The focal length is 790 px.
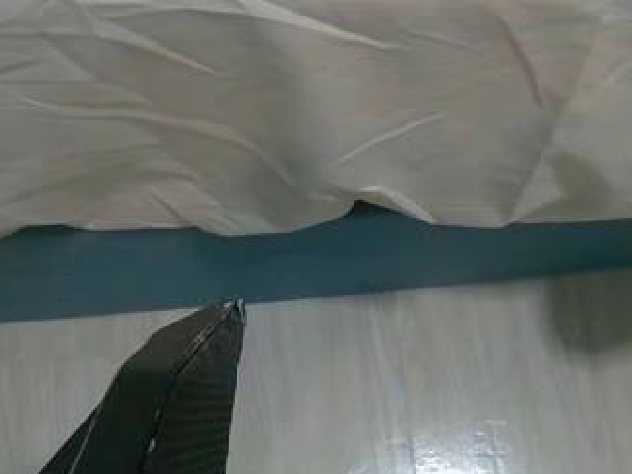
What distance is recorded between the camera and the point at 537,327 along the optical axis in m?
0.712

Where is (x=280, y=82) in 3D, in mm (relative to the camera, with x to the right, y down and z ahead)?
(-15, -77, 385)

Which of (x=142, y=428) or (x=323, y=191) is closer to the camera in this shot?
(x=142, y=428)

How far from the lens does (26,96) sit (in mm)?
395

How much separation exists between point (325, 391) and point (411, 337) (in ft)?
0.300

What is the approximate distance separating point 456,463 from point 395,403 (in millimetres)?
75

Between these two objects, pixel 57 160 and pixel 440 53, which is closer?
pixel 440 53

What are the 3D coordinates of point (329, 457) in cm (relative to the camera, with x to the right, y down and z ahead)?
(1.6, 19.2, 67.7)

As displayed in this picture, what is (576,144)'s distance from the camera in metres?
0.424

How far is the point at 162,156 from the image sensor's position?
0.453 meters

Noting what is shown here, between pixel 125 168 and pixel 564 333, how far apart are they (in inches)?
17.84

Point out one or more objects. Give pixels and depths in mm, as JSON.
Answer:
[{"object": "pale wooden floor", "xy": [456, 447], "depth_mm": 679}]

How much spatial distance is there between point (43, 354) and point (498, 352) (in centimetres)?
40.5

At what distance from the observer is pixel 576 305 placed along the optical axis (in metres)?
0.731

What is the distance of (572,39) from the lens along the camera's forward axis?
364 mm

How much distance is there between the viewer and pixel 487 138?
1.395 ft

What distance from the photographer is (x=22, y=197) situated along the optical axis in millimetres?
461

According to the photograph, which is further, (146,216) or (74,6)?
(146,216)
